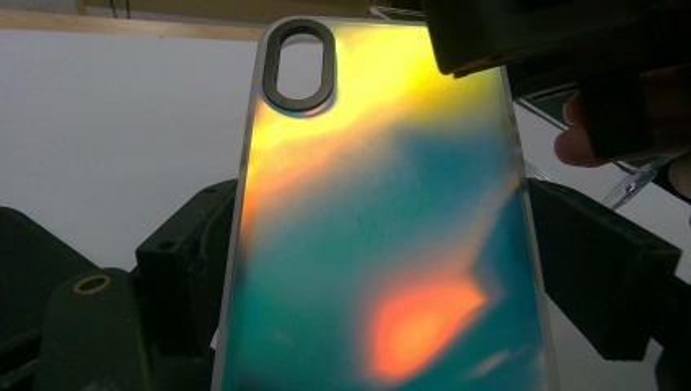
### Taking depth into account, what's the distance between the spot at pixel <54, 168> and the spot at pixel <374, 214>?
~18.8 centimeters

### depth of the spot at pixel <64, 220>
~16.0 centimeters

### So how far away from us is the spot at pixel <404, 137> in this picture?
~8.5 centimeters

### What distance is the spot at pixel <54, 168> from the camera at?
~18.2 centimeters

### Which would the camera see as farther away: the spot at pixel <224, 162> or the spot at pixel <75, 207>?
the spot at pixel <224, 162>

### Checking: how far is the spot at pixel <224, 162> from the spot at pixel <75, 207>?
~8.0 centimeters

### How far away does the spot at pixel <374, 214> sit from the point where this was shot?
~8.0 centimeters

